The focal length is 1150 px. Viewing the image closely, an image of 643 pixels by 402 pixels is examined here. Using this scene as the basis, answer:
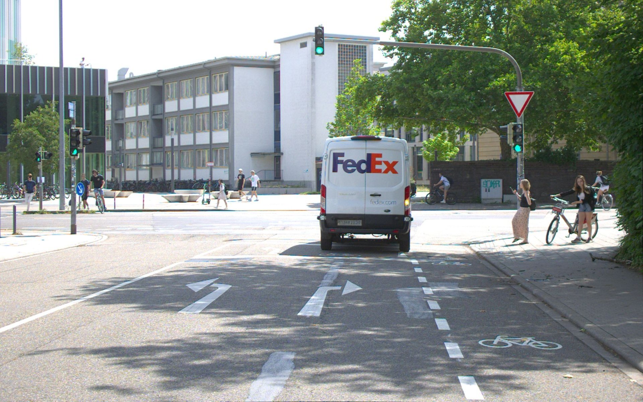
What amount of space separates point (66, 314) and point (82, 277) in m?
5.51

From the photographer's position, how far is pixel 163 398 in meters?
8.13

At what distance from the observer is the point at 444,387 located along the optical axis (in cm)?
867

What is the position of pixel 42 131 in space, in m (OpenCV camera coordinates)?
(-16.77, -3.93, 69.53)

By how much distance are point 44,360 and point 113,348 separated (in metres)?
0.84

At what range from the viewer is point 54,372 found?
9161 millimetres

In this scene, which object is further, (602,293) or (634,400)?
(602,293)

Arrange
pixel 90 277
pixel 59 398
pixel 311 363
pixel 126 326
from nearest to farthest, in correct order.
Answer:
pixel 59 398 < pixel 311 363 < pixel 126 326 < pixel 90 277

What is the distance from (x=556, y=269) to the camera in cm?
2019

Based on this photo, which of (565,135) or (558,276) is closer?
(558,276)

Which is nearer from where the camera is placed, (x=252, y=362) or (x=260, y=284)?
(x=252, y=362)

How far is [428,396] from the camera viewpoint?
8290 millimetres

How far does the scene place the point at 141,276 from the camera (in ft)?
60.9

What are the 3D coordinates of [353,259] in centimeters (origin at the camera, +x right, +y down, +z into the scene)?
(68, 124, 2288)

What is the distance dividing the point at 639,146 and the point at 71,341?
12.2 m

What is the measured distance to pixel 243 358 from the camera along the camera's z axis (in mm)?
10014

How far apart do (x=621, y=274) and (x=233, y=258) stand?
7906mm

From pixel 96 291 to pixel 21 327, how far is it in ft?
13.2

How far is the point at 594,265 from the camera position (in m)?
20.6

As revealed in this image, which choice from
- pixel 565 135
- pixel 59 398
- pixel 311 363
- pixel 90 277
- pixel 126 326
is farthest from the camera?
pixel 565 135

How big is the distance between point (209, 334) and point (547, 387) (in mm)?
3912

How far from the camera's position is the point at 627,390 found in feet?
28.7

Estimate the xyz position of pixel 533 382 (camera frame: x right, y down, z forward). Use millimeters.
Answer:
(1681, 1450, 9020)
